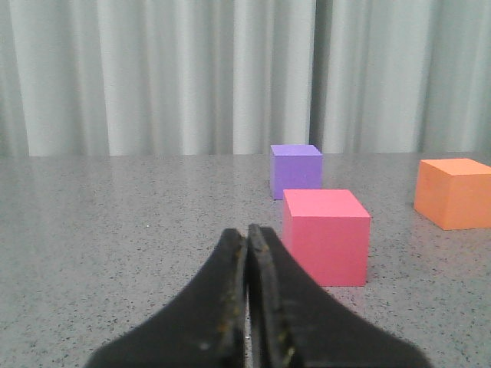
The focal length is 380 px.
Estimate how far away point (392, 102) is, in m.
0.724
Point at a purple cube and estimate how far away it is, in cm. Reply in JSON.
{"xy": [295, 169], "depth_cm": 47.7}
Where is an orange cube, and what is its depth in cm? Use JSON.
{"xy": [453, 197], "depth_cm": 39.7}
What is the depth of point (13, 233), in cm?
39.5
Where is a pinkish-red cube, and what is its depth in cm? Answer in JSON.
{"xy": [326, 222], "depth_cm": 28.7}
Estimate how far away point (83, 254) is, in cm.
35.1
